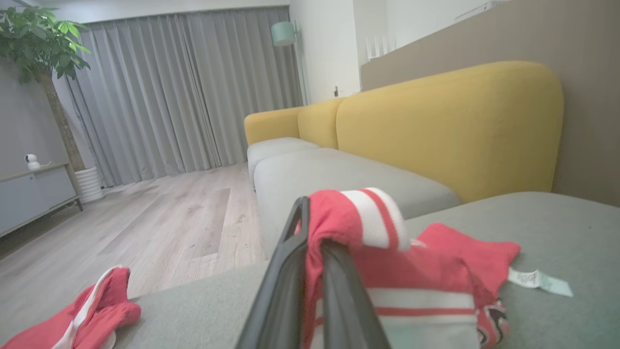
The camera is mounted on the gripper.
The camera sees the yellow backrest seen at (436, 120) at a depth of 0.79 metres.
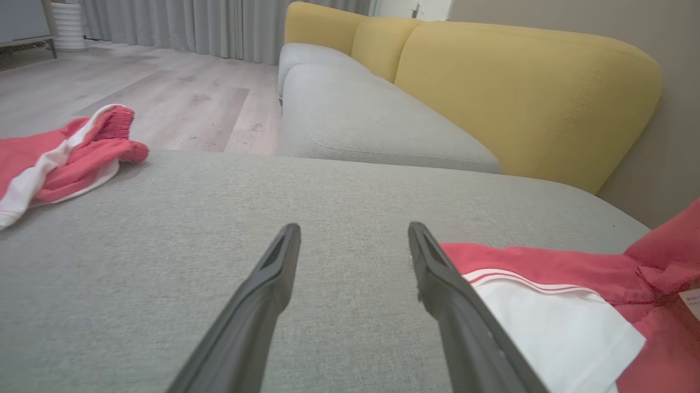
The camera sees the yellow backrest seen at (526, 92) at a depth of 0.75 metres.
